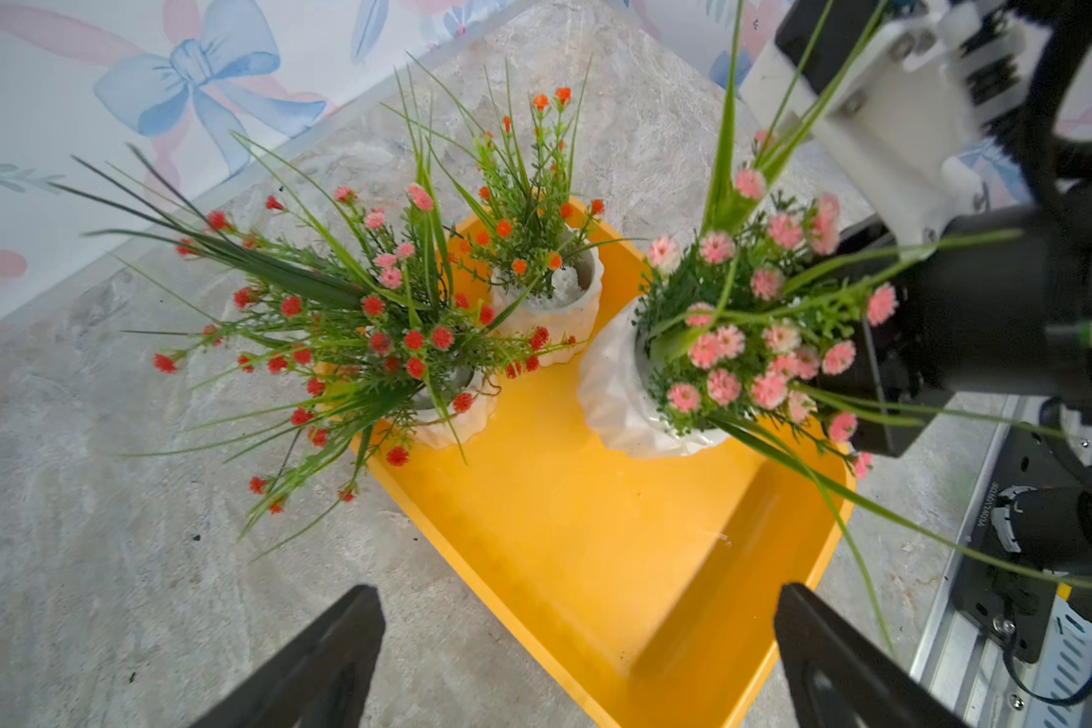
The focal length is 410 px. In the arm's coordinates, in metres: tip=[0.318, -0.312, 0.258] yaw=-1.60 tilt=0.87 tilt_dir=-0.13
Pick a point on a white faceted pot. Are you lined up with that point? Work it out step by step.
White faceted pot: pixel (623, 417)
Spot straight below the gripper: (547, 565)
Error right in the image ≈ 0.036 m
Error up in the image ≈ 0.072 m
Image right, in the arm's axes = (cos(yaw), sin(yaw)) = (cos(-1.60), sin(-1.60)) = (-0.029, -1.000)
Image up, in the arm's axes = (-sin(yaw), cos(yaw)) = (1.000, -0.029)
Move = error right * image right + error up * image up = 0.036 * (-0.029, -1.000) + 0.072 * (1.000, -0.029) = (0.071, -0.038) m
Target = tip + move = (0.318, -0.312) + (0.071, -0.038) = (0.389, -0.350) m
Length of the move = sqrt(0.071^2 + (-0.038)^2) = 0.081 m
Lined up (within 0.02 m)? 0.081 >= 0.02, so no
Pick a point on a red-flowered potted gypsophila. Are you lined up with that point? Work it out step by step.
Red-flowered potted gypsophila: pixel (537, 261)
Spot straight below the gripper: (547, 565)
Error right in the image ≈ -0.014 m
Error up in the image ≈ 0.162 m
Image right, in the arm's axes = (cos(yaw), sin(yaw)) = (cos(-1.60), sin(-1.60)) = (-0.029, -1.000)
Image up, in the arm's axes = (-sin(yaw), cos(yaw)) = (1.000, -0.029)
Move = error right * image right + error up * image up = -0.014 * (-0.029, -1.000) + 0.162 * (1.000, -0.029) = (0.162, 0.009) m
Target = tip + move = (0.318, -0.312) + (0.162, 0.009) = (0.480, -0.303) m
Length of the move = sqrt(0.162^2 + 0.009^2) = 0.162 m
Lined up (within 0.02 m)? 0.162 >= 0.02, so no
